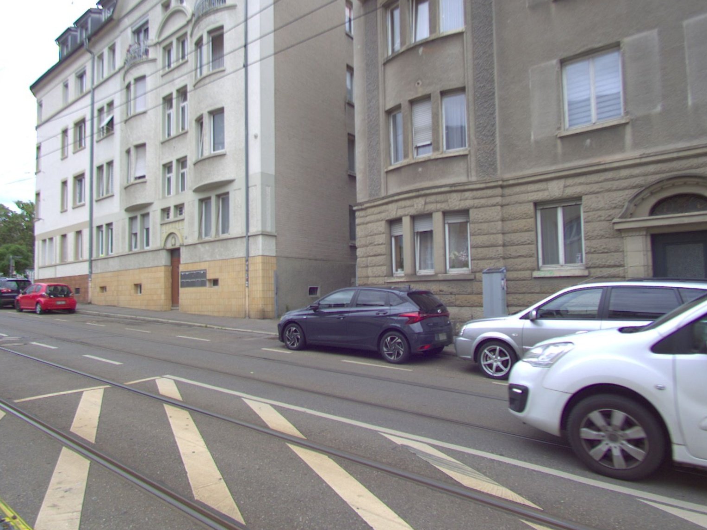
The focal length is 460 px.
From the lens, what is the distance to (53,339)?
10.2 m

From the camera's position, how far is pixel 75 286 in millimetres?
26144

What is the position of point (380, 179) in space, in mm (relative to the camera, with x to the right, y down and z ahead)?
(776, -2507, 13996)

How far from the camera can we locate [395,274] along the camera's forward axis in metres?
13.3

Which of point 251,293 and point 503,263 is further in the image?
point 251,293

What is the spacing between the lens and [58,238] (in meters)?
27.9

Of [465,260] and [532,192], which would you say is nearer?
[532,192]

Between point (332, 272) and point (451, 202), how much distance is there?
8.57 meters

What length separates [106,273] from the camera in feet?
77.7

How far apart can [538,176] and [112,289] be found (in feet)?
68.6

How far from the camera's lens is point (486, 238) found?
1205cm

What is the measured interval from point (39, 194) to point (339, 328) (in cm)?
3019

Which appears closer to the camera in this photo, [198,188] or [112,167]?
[198,188]

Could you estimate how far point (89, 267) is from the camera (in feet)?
81.4

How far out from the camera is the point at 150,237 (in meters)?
24.0

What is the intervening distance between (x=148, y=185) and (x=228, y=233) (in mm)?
6500

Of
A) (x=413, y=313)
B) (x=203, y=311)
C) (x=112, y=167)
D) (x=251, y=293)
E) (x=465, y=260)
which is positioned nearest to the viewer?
(x=413, y=313)

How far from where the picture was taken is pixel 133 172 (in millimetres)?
21639

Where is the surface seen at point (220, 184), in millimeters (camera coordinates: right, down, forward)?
(-5362, -3137, 18104)

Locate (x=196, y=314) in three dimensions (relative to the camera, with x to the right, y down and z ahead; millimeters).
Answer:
(-6085, 1861, 17463)

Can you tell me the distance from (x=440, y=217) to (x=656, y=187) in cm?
460

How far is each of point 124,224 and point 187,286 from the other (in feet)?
21.2

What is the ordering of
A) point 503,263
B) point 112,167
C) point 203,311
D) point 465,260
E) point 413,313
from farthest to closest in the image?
point 112,167, point 203,311, point 465,260, point 503,263, point 413,313
